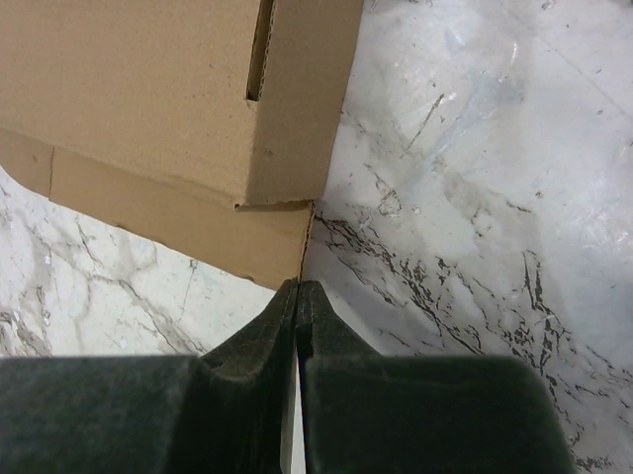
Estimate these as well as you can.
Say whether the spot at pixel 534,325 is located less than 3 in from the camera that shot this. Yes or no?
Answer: no
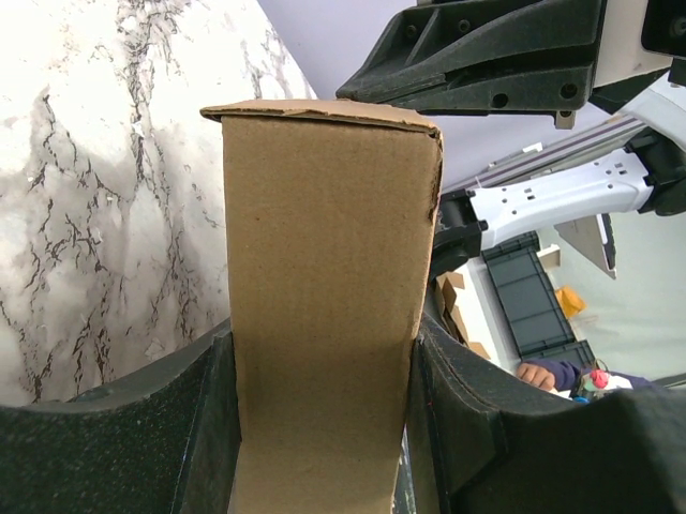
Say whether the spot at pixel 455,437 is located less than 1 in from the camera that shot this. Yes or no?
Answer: no
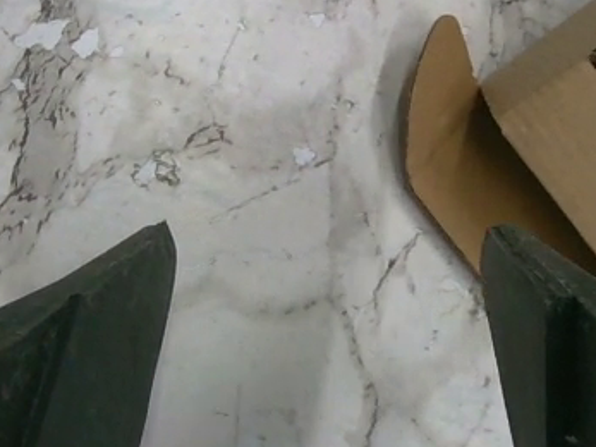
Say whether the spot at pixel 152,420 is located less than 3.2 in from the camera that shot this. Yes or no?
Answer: no
